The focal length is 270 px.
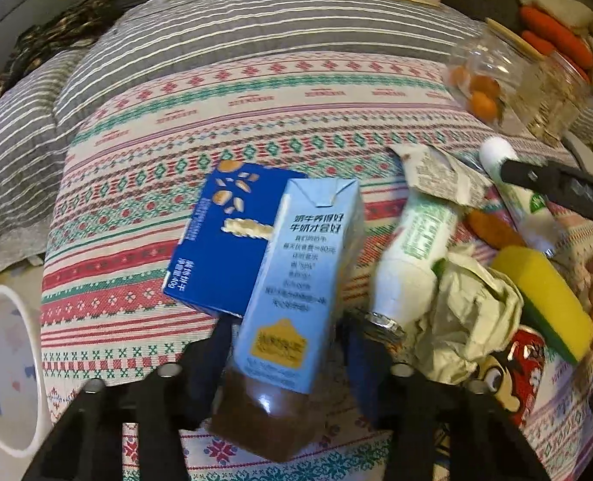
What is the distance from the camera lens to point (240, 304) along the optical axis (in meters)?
0.121

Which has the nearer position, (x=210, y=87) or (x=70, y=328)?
(x=70, y=328)

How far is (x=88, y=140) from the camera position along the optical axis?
0.202 m

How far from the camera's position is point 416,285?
119 mm

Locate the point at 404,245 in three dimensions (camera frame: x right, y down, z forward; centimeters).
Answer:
(5.6, 0.2, 13.0)

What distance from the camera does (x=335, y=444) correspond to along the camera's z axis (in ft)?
0.368

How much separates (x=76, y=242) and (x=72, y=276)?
1.14 inches

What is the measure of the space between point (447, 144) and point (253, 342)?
241 mm

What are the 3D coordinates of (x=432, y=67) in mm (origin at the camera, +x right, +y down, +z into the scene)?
(195, -249, 283)

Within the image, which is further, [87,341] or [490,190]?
[490,190]

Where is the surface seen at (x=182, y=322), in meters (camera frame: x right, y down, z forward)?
(-0.066, 0.047, 0.138)

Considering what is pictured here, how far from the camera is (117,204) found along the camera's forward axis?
0.561 ft

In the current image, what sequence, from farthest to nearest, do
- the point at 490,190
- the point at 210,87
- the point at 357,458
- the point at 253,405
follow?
the point at 210,87 > the point at 490,190 > the point at 357,458 > the point at 253,405

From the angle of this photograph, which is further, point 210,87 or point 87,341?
point 210,87

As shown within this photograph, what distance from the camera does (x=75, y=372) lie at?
0.377 feet

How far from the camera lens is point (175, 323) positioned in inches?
5.42

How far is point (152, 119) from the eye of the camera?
209mm

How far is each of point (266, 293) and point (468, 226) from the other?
0.542ft

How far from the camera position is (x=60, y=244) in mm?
157

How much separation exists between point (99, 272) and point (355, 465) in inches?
8.07

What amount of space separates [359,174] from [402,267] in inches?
3.56

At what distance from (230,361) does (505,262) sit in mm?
172

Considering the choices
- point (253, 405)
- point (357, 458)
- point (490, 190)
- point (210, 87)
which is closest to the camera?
point (253, 405)
